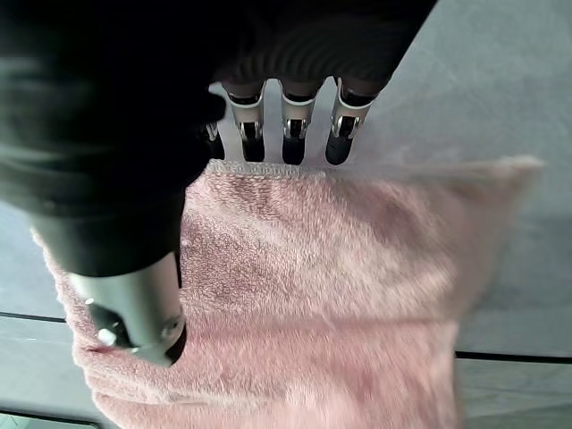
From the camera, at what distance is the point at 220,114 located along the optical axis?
67 millimetres

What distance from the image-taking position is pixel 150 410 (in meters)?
0.280

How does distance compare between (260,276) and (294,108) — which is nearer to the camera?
(294,108)

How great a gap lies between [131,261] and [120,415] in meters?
0.315

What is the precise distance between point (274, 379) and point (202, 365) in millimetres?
69

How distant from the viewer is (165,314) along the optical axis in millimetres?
81

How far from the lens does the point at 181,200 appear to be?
70 millimetres

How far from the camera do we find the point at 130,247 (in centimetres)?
6.0

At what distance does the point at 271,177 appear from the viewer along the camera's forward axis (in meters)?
0.186

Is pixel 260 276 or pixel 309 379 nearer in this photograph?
pixel 260 276

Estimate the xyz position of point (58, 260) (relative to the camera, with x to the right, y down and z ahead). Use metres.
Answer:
(-0.047, 0.007, 0.062)

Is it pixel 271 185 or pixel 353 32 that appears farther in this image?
pixel 271 185

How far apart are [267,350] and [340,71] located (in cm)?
24.0

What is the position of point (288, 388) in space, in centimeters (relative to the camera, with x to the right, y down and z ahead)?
(1.5, 15.1, 26.7)

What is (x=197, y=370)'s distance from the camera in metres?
0.262

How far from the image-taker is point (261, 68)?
0.270ft

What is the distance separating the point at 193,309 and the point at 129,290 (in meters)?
0.188

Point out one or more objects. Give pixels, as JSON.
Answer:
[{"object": "cloth", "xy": [313, 286]}]
